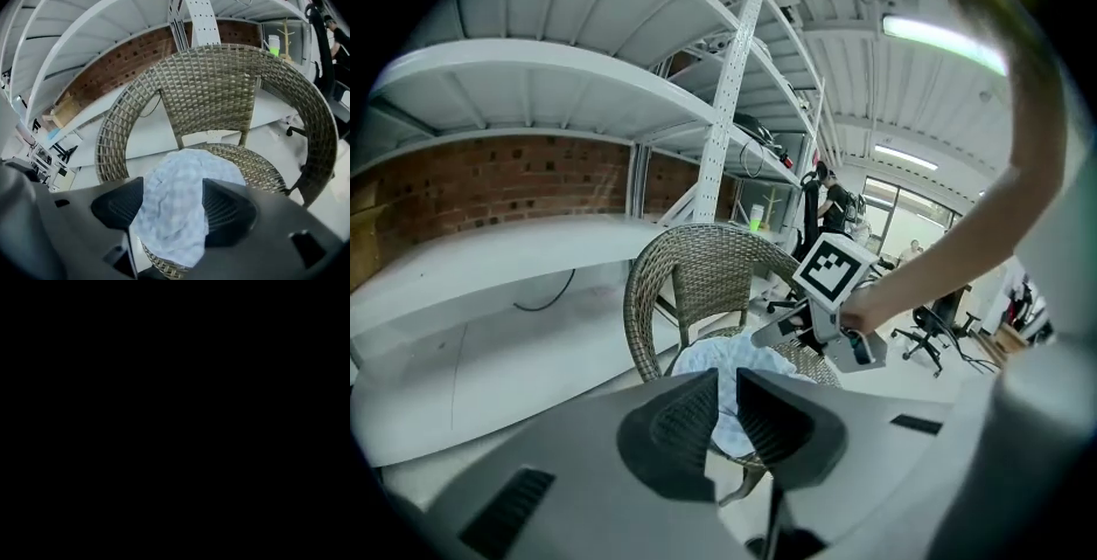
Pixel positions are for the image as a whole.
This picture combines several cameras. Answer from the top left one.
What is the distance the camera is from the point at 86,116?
0.416 m

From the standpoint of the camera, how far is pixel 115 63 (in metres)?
0.660

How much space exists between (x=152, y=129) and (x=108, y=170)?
2.265 ft

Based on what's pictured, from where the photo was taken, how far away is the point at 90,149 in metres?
0.921

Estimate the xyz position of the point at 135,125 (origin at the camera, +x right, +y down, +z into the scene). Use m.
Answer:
(-0.445, -0.162, 0.981)

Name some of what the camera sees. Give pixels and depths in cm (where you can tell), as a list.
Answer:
- wicker chair (217, 84): 21.8 cm
- pale blue checked garment (183, 169)

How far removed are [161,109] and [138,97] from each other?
84.2cm

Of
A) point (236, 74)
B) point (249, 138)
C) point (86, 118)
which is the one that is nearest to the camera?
point (236, 74)

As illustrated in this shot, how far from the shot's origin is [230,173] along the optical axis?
21.7cm

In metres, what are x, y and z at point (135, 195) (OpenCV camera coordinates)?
(-0.036, 0.053, 0.075)

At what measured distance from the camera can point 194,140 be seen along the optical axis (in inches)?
26.62

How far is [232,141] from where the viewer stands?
0.735 m

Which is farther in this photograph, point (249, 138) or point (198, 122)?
point (249, 138)

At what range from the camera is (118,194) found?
52 millimetres

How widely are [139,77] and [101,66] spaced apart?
1024 millimetres

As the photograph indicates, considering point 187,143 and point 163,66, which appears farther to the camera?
point 187,143

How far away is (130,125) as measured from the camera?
23.6 cm

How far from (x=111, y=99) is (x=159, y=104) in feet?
2.163
